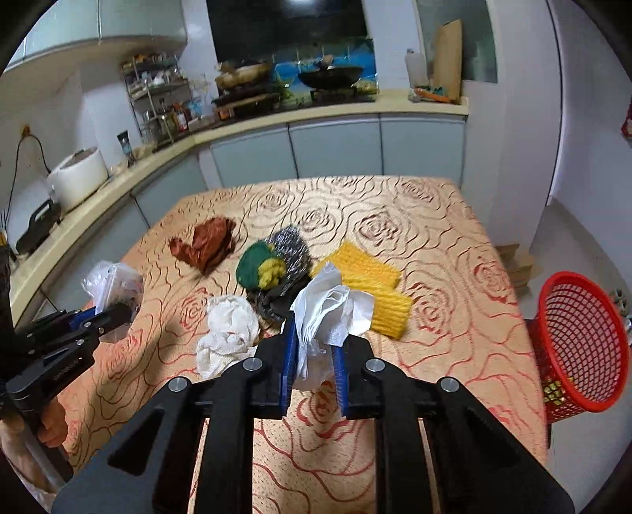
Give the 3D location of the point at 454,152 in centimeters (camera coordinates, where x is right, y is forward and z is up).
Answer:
(60.7, 84.8, 46.1)

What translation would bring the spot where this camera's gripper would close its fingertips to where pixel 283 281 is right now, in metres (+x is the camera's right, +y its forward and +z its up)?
(-0.026, 0.072, 0.019)

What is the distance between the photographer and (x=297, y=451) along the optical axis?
13.9cm

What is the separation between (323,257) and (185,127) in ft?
4.29

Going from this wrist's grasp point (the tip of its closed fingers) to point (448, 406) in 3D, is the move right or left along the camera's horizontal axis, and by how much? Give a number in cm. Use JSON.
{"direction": "right", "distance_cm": 4.0}

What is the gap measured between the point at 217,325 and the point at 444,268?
249 millimetres

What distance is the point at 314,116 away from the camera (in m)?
0.83

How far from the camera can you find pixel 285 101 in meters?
1.19

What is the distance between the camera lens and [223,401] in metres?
0.06

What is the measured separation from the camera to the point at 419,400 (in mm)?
65

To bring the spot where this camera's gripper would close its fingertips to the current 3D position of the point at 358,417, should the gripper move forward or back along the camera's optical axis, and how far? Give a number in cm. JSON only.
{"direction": "back", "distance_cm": 6.5}

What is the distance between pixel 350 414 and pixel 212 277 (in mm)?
283

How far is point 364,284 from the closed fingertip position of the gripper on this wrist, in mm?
89

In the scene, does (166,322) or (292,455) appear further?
(166,322)

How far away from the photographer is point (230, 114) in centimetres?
120.0

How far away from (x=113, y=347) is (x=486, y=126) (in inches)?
45.27

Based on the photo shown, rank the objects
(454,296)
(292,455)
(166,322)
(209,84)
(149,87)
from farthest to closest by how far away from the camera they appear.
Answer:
(209,84) → (149,87) → (166,322) → (454,296) → (292,455)

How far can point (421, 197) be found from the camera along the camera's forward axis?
378 millimetres

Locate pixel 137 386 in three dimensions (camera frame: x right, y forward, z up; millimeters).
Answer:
(-193, 186, -138)

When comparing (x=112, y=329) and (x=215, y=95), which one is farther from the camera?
(x=215, y=95)

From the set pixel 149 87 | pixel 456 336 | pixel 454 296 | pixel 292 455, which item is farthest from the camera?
pixel 149 87

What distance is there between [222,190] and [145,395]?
1.575 feet

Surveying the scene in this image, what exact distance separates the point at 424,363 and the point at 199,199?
57.4cm

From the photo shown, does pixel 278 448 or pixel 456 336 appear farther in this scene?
pixel 456 336

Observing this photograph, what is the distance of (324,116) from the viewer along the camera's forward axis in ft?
2.74

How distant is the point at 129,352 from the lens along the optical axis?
222mm

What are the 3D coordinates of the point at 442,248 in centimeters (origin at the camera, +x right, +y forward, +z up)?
(16.1, 27.7, 1.4)
